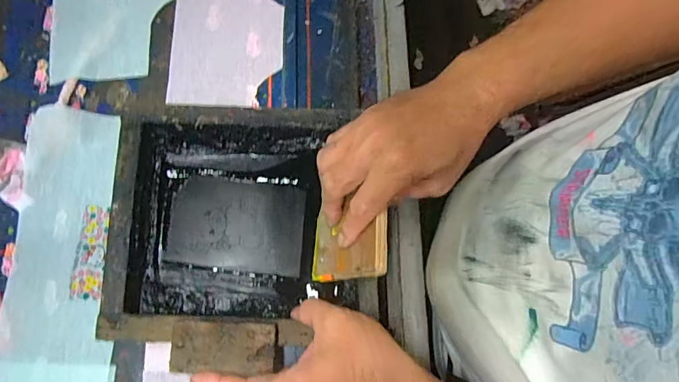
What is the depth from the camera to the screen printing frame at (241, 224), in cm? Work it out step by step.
Edges: (107, 241), (388, 241)
Real size across the view: about 28.2 cm
Size in the image = 388 - 107 = 281 px
Focal length: about 430 px
Distance from the camera = focal length * real size / size in the image = 430 * 28.2 / 281 = 43.2 cm
